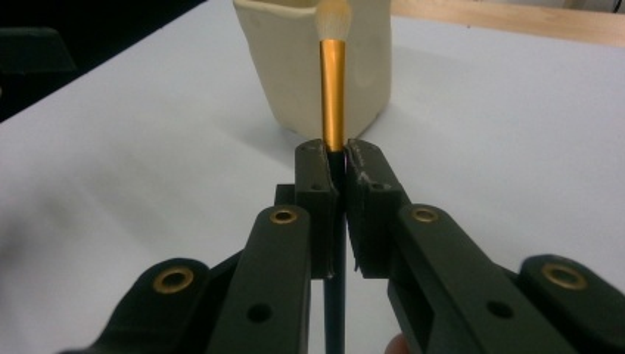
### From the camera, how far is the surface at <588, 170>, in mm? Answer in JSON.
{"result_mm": 200}

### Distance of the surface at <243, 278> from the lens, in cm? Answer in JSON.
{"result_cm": 5.5}

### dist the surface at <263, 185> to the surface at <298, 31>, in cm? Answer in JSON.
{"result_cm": 11.3}

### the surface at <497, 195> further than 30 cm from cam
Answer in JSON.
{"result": false}

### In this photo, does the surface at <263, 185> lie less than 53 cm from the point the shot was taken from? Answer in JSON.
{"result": true}

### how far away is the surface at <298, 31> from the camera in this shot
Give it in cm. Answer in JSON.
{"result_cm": 17.6}

